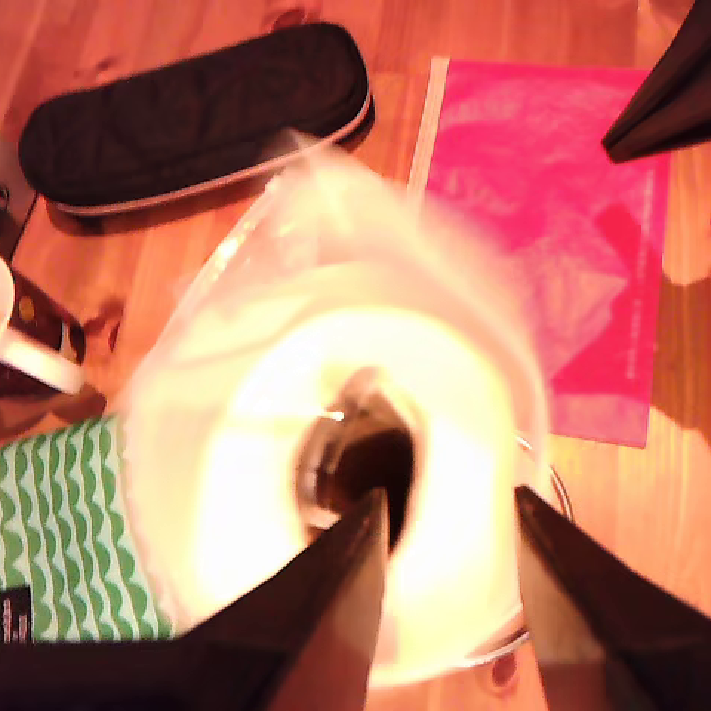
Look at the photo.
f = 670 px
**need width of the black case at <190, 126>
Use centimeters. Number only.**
9

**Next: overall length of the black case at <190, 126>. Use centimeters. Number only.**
23

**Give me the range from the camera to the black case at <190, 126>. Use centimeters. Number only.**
44

